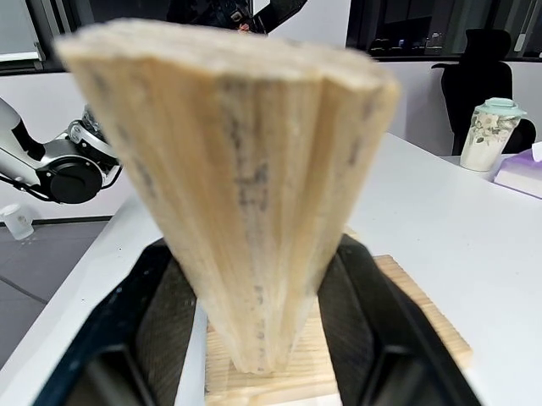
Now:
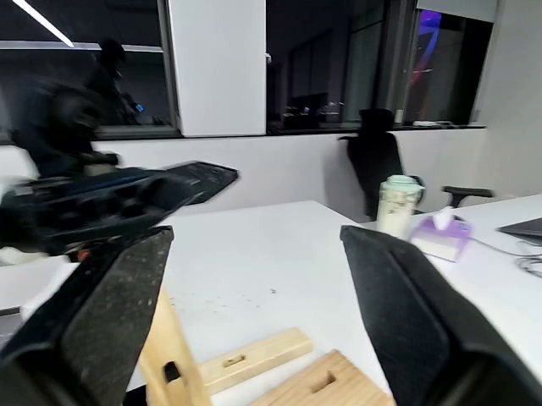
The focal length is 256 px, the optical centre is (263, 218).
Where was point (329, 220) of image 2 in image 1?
[403, 152]
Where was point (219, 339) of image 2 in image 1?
hidden
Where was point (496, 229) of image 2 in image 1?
out of view
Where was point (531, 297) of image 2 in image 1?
out of view
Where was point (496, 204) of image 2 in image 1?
out of view
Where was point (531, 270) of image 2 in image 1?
out of view
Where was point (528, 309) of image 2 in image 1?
out of view
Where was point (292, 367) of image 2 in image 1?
hidden
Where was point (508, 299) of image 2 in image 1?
out of view
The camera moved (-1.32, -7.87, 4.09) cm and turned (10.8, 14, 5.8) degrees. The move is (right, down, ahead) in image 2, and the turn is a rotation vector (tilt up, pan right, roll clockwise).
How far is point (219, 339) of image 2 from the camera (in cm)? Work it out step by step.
Same point in image 1: hidden, so can't triangulate
Depth ≈ 36.7 cm
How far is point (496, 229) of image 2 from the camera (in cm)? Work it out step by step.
Same point in image 1: out of view, so can't triangulate
Depth ≈ 65.5 cm
